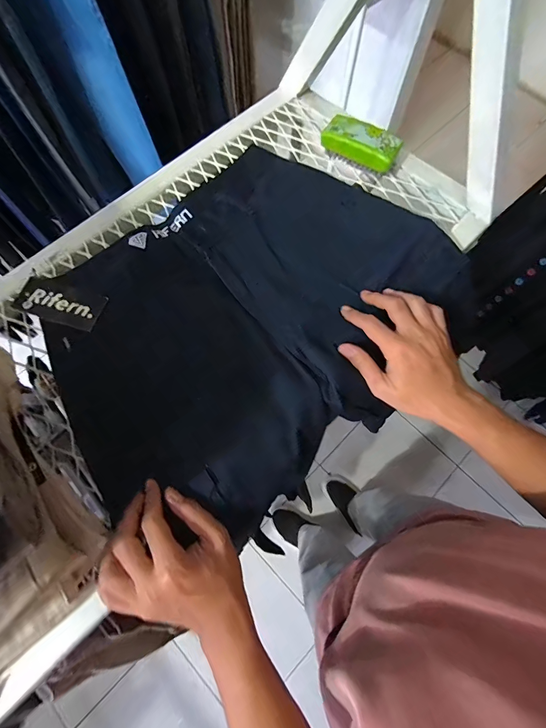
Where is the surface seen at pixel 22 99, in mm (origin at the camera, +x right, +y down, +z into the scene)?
(-646, -681, 900)

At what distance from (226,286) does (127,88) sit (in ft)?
3.231

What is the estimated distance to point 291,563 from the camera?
1.291 m

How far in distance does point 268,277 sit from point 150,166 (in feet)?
3.552

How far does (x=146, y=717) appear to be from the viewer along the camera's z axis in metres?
1.183

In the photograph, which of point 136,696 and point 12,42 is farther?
point 136,696

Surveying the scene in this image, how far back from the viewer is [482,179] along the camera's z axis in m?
0.440

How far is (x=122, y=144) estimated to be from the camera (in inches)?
45.96

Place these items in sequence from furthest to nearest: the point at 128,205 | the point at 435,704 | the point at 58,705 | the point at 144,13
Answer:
the point at 58,705
the point at 144,13
the point at 128,205
the point at 435,704

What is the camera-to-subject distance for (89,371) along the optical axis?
40.7 cm

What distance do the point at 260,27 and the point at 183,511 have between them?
2.067 metres

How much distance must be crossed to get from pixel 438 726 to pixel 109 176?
4.908ft

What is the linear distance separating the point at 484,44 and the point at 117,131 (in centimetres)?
113.4

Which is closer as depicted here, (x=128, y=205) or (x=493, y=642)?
(x=493, y=642)

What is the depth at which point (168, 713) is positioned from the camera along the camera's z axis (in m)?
1.190

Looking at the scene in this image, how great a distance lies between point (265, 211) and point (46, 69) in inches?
36.94

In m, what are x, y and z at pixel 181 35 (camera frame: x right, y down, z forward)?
(-0.273, -0.979, 1.044)

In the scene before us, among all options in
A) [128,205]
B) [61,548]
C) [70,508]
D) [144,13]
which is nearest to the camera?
[61,548]

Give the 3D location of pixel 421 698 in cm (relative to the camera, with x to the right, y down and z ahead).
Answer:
(9.2, 20.8, 21.7)

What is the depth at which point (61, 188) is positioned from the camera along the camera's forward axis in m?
1.102

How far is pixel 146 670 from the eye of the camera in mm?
1235

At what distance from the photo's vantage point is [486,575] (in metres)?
0.270

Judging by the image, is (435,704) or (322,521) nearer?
(435,704)
